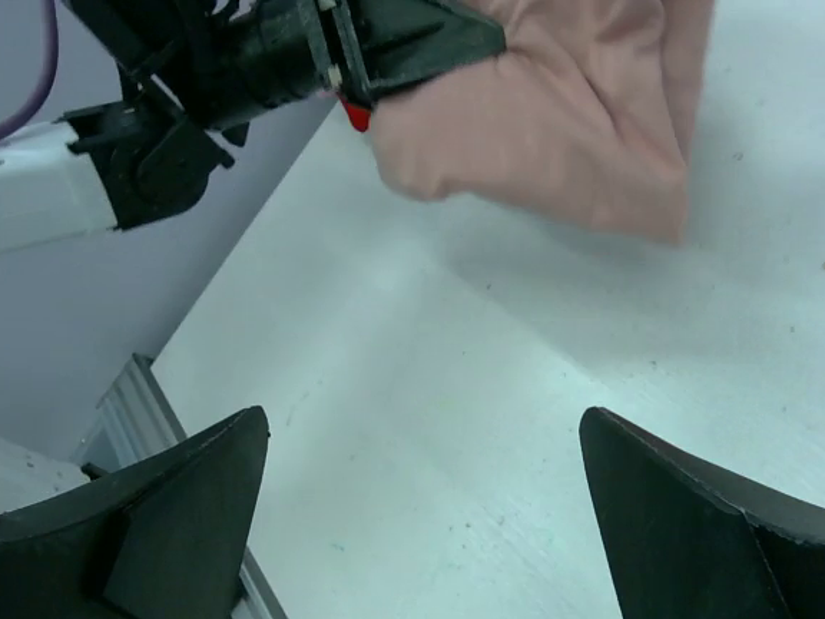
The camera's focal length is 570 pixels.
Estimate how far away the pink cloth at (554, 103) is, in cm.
30.6
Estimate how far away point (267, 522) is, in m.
0.558
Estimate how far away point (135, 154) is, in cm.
32.8
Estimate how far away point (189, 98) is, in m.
0.347
